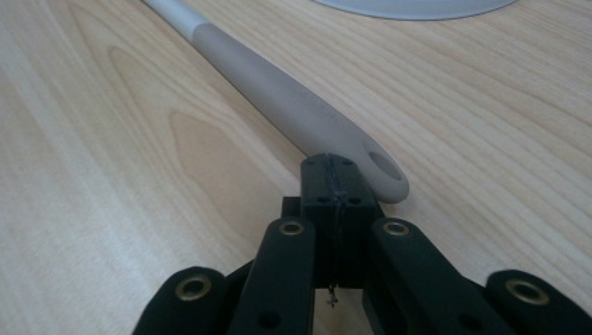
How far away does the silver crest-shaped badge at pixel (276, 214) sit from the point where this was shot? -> I don't see the silver crest-shaped badge anywhere in the frame.
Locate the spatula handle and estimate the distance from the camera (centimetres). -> (279, 91), 10.3cm
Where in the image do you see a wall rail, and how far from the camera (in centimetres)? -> I don't see the wall rail anywhere in the frame.
